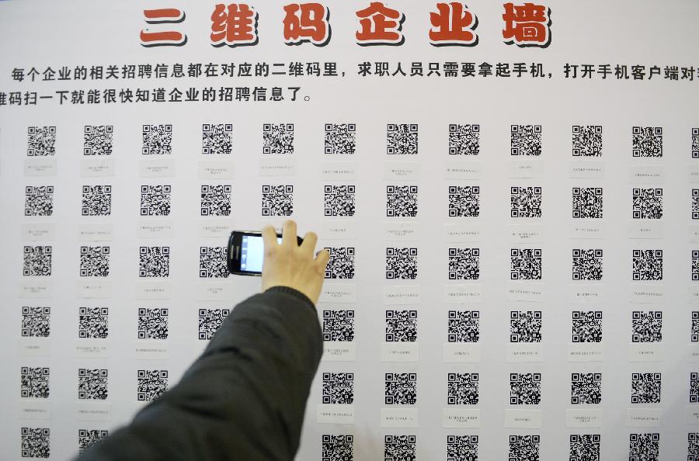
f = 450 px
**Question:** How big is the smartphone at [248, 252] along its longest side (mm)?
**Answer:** 113 mm

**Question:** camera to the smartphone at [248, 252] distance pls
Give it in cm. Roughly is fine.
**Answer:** 65 cm

